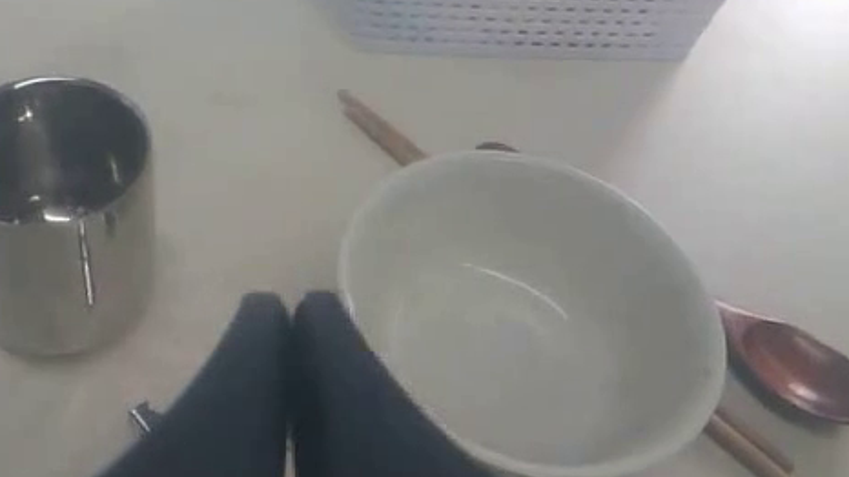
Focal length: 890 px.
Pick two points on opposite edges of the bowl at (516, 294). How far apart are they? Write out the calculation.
Actual size ≈ 12.6 cm
Edge pixels: (402, 170), (669, 454)
Size in pixels = √((669 - 402)² + (454 - 170)²) = 390 px
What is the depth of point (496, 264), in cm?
35.4
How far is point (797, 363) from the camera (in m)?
0.339
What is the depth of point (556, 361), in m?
0.336
